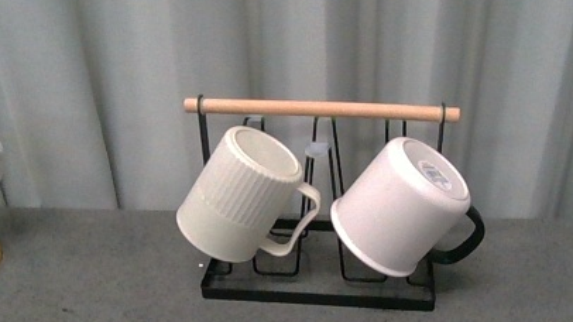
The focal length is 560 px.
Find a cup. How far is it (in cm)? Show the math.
Pixel: (250, 177)
Edge pixels: (217, 259), (286, 149)
Size in the image = √((286 - 217)² + (259 - 149)²) = 130 px
True size ≈ 11.5 cm
Distance = focal length × true size / size in the image = 560 × 11.5 / 130 = 49.5 cm
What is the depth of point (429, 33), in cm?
58.6
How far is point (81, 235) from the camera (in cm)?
64.8
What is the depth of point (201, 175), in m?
0.49
